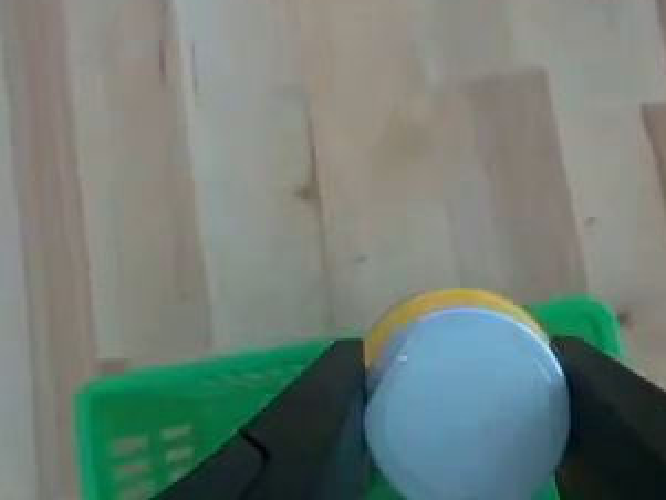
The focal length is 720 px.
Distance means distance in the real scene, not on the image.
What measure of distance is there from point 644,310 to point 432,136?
0.10 metres

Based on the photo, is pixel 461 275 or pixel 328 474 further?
pixel 461 275

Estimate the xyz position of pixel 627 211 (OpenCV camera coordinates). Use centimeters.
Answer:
(10.3, -1.4, 24.5)

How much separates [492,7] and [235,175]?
0.11 m

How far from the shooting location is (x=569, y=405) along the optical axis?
0.288 ft

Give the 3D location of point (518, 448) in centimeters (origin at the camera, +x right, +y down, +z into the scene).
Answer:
(2.3, 2.4, 8.7)

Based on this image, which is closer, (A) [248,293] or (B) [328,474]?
(B) [328,474]

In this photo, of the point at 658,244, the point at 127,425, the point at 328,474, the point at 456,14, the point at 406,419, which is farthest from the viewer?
the point at 456,14

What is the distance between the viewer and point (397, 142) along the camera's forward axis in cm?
26.3

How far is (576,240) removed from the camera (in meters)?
0.25

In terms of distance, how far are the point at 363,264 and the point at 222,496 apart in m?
0.20

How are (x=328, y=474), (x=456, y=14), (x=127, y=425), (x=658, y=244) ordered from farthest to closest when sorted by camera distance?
1. (x=456, y=14)
2. (x=658, y=244)
3. (x=127, y=425)
4. (x=328, y=474)

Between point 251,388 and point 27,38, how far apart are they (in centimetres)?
17.5

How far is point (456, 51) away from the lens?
26.3 centimetres

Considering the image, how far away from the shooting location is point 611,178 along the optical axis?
0.25 m

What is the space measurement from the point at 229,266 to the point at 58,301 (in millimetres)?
66

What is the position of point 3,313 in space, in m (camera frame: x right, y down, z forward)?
(-0.122, 0.024, 0.281)

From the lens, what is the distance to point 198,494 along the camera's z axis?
6.4 cm

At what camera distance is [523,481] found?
8.7 cm

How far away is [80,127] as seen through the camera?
0.937ft

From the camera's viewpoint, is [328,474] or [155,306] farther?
[155,306]

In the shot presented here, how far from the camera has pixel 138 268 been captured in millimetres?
274

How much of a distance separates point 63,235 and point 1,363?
5.3 centimetres
